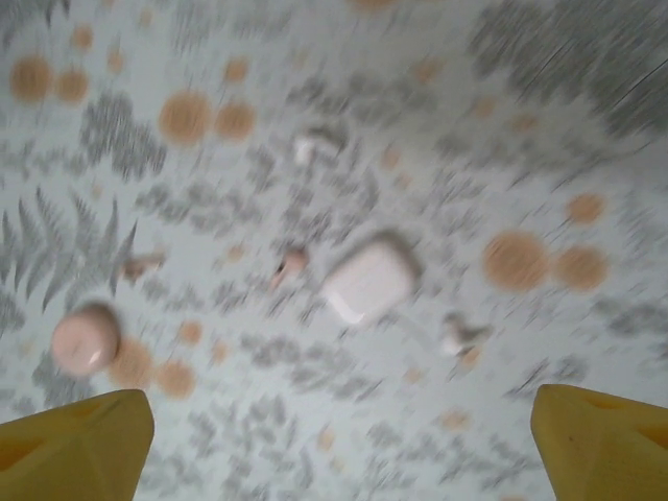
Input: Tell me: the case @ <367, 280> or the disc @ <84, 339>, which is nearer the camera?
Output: the case
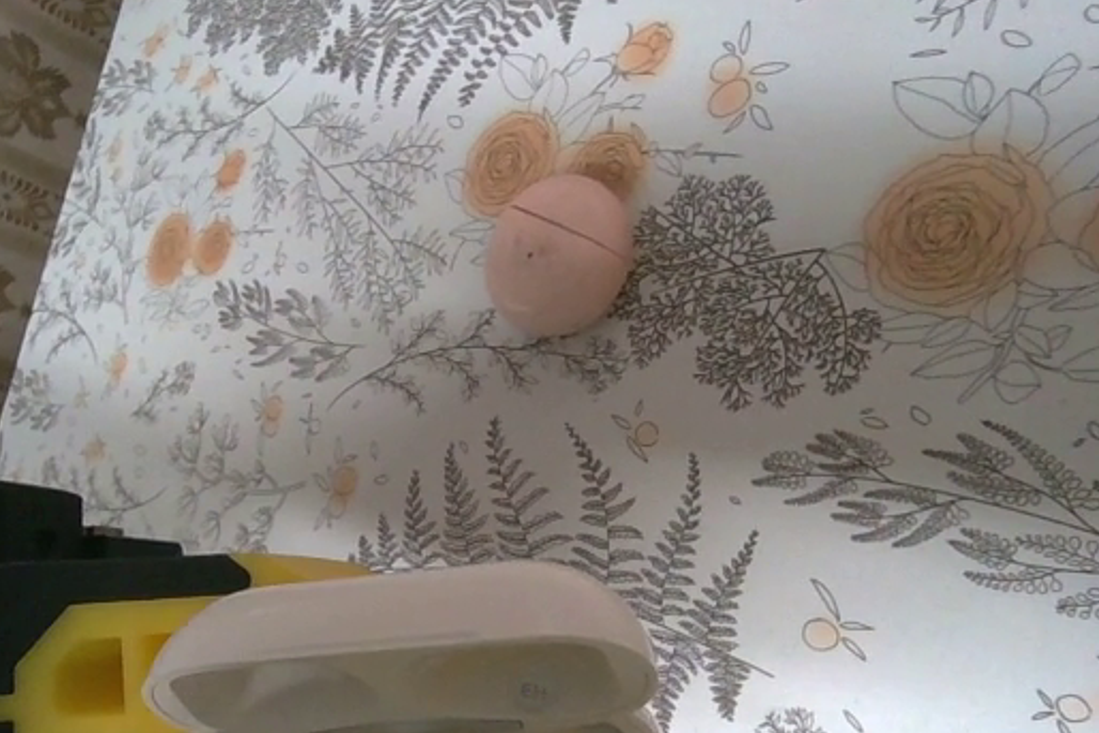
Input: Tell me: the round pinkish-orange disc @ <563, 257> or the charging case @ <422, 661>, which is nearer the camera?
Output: the charging case
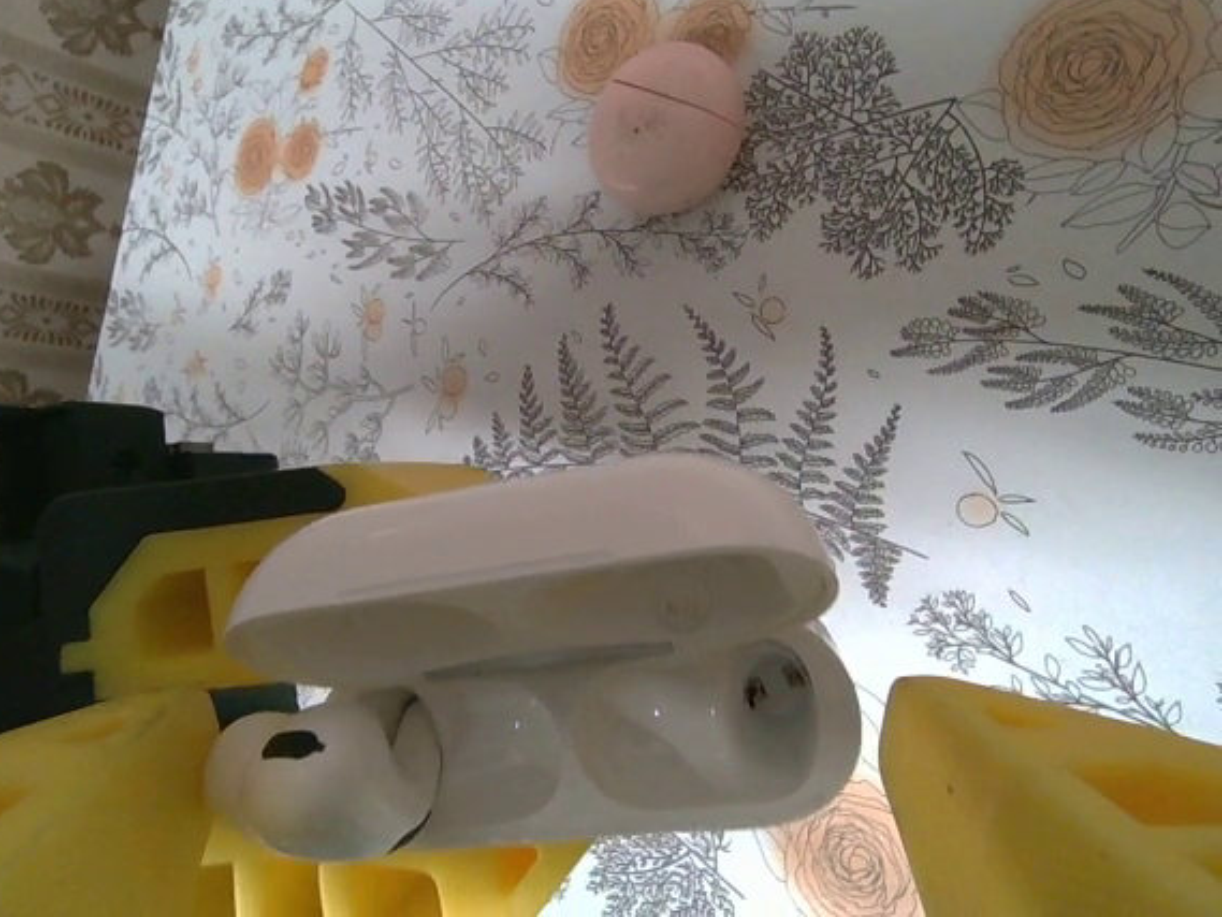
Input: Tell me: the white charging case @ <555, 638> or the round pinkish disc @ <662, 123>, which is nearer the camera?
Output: the white charging case
